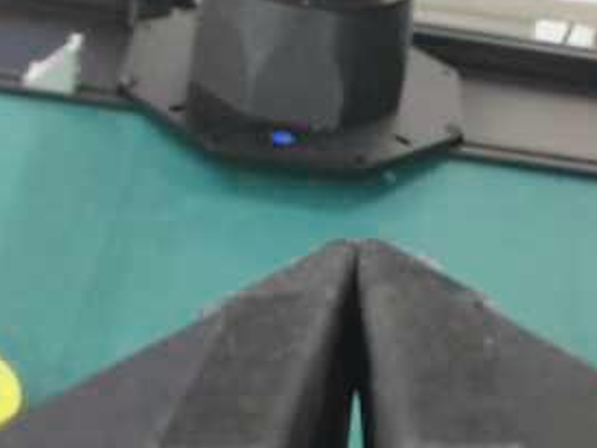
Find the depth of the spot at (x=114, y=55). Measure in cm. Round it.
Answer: 87
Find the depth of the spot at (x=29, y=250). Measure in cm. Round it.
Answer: 68
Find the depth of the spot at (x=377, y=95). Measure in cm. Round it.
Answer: 79
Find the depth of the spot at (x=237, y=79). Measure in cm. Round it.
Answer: 78
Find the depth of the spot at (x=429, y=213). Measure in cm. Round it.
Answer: 77
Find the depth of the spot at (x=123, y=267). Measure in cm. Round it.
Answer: 68
